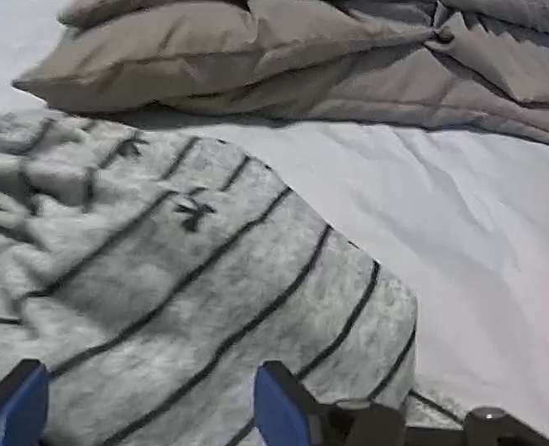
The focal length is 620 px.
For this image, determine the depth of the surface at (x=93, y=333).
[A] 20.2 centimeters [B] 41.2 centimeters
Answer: A
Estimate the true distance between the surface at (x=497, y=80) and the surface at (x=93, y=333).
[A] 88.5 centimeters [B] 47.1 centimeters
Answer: B
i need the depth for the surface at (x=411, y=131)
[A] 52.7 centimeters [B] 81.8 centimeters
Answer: A
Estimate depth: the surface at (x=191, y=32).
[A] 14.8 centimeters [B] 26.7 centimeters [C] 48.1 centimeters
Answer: C
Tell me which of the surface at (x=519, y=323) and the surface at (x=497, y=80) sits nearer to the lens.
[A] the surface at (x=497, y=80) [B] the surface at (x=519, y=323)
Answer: B
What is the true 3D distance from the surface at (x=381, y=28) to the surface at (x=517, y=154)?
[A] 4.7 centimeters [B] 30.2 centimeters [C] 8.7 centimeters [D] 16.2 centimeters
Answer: D
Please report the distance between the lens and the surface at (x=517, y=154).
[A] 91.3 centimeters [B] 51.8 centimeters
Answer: B
